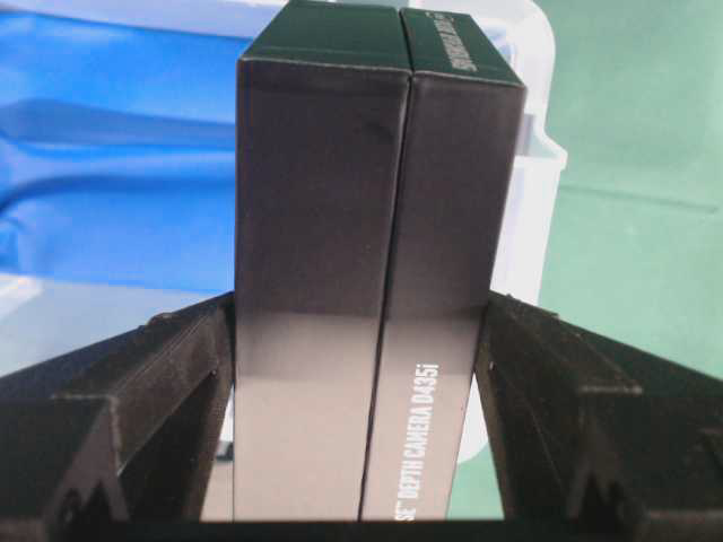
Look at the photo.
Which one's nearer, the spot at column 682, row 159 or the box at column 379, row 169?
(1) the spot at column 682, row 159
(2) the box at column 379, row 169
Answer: (2)
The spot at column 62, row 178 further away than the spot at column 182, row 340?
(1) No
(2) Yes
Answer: (2)
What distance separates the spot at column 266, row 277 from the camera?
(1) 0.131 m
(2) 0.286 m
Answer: (1)
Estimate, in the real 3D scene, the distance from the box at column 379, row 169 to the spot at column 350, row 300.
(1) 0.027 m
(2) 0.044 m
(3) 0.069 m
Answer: (1)
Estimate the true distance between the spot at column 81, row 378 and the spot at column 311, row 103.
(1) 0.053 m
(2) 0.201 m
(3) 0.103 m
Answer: (1)
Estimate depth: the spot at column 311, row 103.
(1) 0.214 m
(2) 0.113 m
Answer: (2)
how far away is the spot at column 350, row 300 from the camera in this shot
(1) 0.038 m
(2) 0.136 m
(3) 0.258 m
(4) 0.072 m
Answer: (2)
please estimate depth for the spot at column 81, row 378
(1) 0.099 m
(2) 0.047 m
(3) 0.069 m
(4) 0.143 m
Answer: (1)
